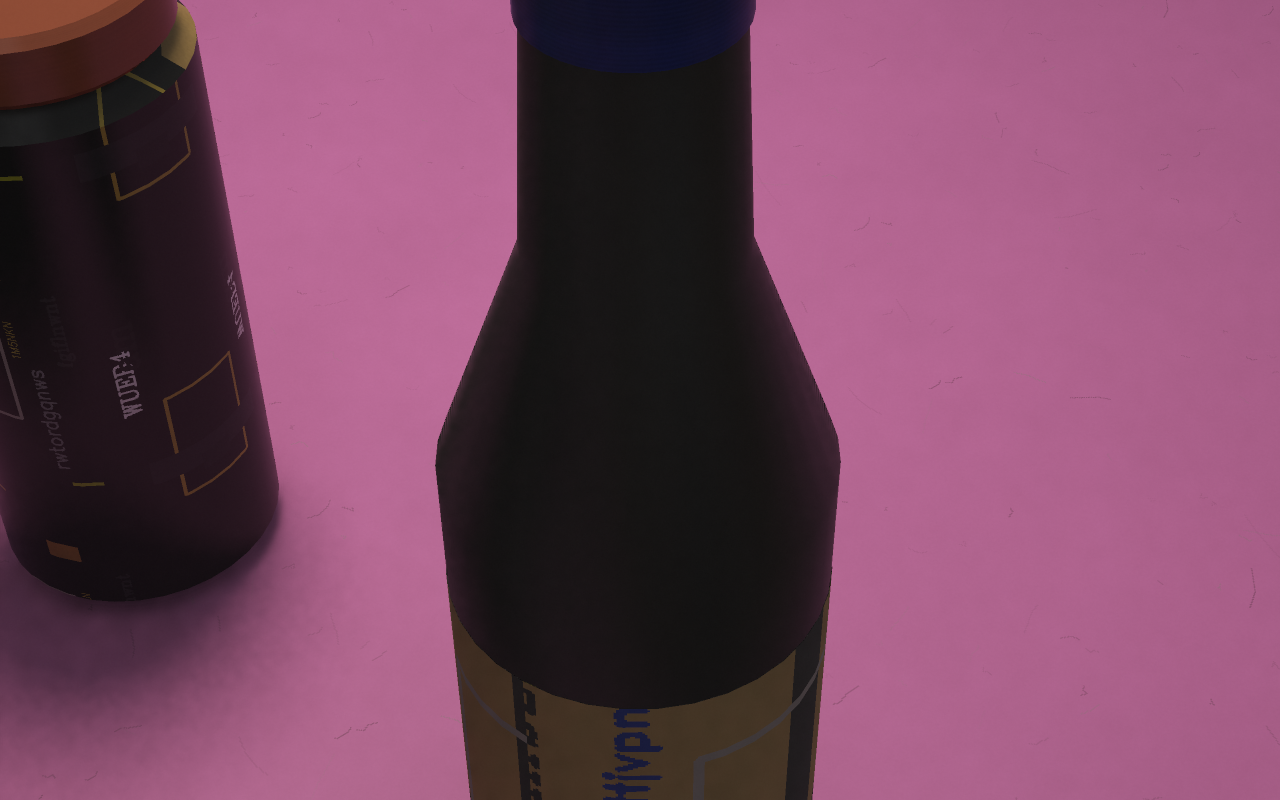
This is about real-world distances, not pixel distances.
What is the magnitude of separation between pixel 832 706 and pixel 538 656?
6.33 inches

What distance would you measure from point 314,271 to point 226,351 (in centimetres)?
12.3

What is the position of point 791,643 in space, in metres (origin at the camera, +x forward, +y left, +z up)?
(0.294, -0.022, -0.036)

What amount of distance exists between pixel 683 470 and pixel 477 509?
0.032 metres

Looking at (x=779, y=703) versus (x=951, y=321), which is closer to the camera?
(x=779, y=703)

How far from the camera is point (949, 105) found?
603 millimetres

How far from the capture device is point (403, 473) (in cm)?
48.8

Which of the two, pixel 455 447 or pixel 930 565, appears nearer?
pixel 455 447

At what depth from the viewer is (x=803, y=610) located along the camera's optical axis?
0.959ft

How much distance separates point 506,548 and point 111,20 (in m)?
0.147

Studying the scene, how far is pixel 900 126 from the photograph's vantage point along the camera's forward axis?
1.952ft

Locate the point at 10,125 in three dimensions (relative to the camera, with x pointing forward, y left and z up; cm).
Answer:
(36.5, 11.6, 5.0)

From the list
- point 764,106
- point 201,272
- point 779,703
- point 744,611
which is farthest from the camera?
point 764,106

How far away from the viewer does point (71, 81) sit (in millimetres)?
363

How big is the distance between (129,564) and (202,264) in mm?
77

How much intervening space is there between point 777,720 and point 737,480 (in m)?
0.052

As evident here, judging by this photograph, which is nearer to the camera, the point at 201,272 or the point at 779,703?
the point at 779,703

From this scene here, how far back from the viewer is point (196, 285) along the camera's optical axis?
408 millimetres

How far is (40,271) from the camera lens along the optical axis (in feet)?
1.262

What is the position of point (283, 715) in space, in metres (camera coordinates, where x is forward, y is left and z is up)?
(0.433, 0.078, -0.069)

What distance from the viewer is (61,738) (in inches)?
16.88

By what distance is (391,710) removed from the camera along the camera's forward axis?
0.434 metres

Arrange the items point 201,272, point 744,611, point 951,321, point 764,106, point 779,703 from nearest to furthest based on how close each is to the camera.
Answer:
point 744,611, point 779,703, point 201,272, point 951,321, point 764,106
